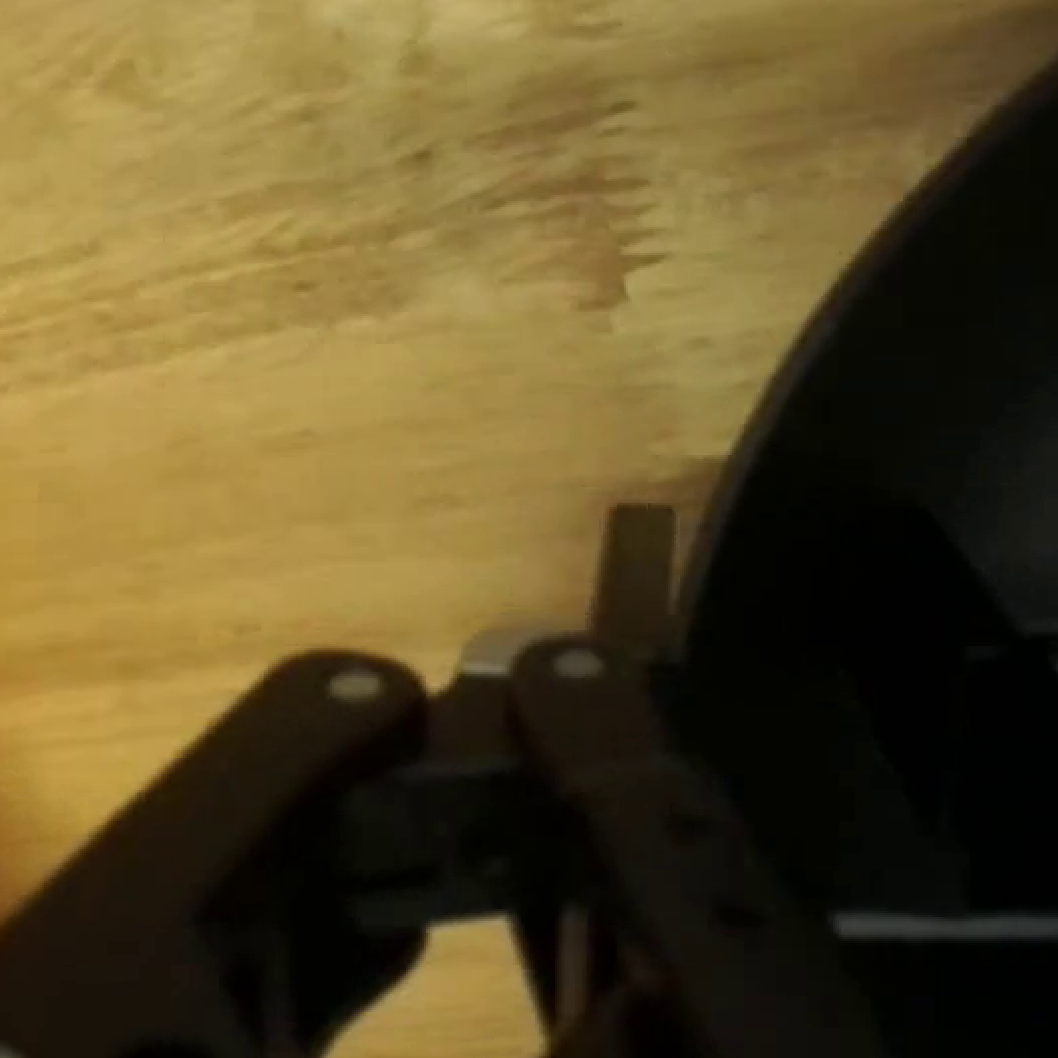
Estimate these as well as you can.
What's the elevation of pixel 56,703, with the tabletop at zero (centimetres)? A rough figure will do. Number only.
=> 0
